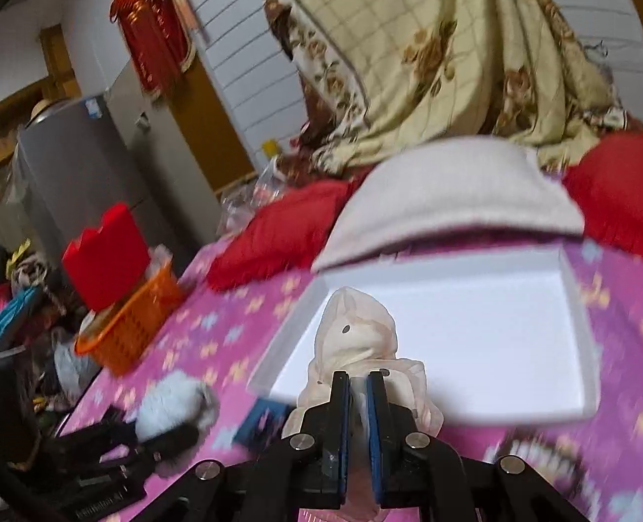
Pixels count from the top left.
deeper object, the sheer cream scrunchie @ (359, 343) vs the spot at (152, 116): the spot at (152, 116)
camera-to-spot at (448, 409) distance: 216 millimeters
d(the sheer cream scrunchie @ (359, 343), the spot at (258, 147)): 1361 millimeters
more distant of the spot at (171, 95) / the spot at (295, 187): the spot at (171, 95)
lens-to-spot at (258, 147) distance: 1326 millimeters
